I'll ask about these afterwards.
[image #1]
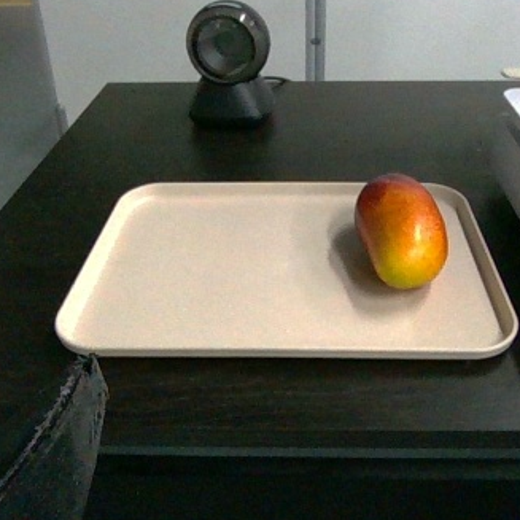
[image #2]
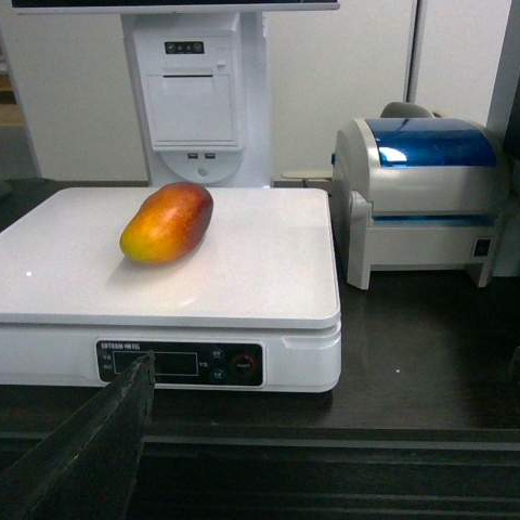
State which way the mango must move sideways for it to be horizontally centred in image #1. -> left
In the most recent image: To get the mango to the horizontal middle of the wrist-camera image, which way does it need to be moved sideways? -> right
